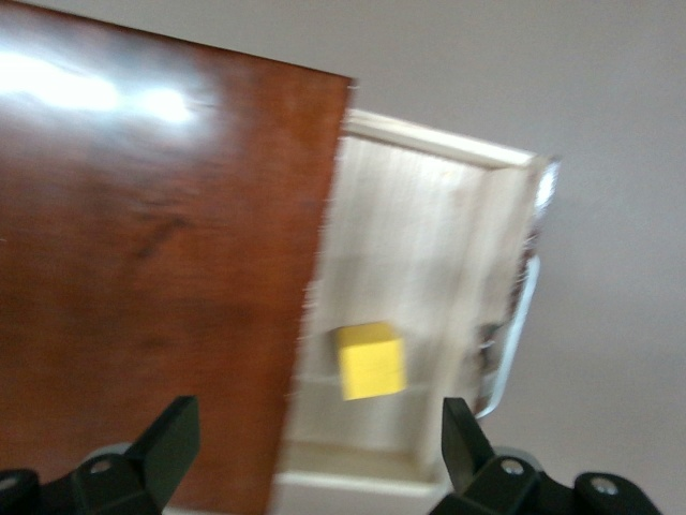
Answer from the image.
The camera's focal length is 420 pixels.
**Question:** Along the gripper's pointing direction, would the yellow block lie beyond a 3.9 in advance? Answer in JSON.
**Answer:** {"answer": true}

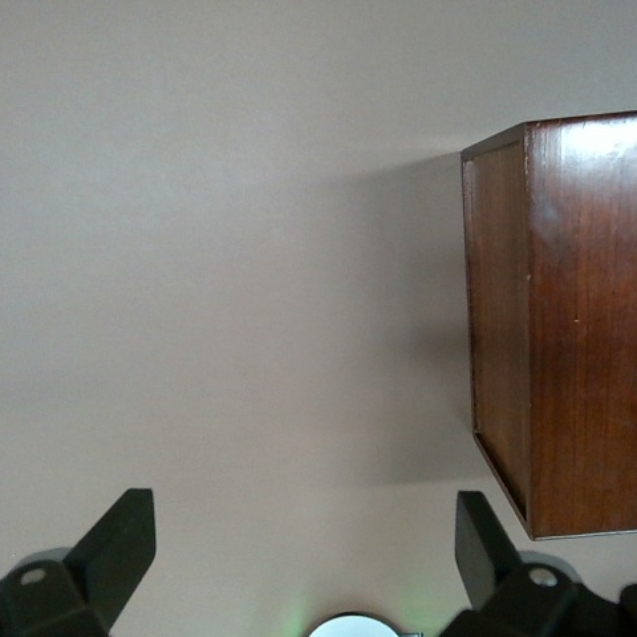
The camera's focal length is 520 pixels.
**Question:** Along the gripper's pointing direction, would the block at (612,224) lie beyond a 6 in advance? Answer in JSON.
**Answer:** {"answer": true}

